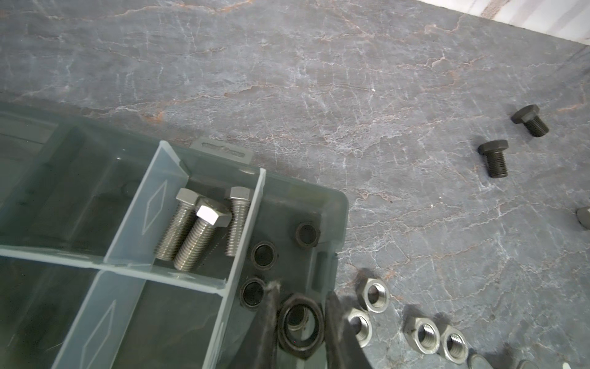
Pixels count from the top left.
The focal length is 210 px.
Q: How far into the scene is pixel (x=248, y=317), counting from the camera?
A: around 157 millimeters
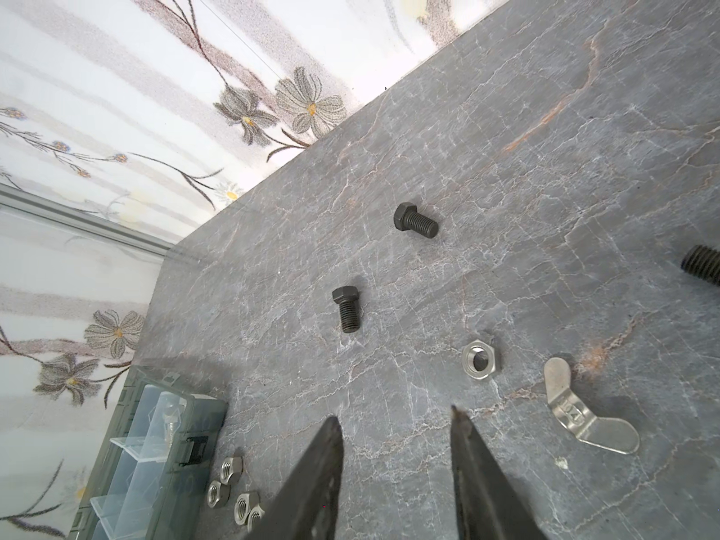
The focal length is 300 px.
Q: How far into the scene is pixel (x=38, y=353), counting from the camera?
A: around 677 millimeters
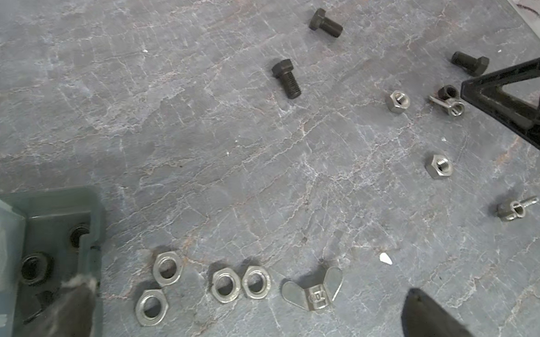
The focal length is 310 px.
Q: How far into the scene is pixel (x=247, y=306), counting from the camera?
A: around 280 millimeters
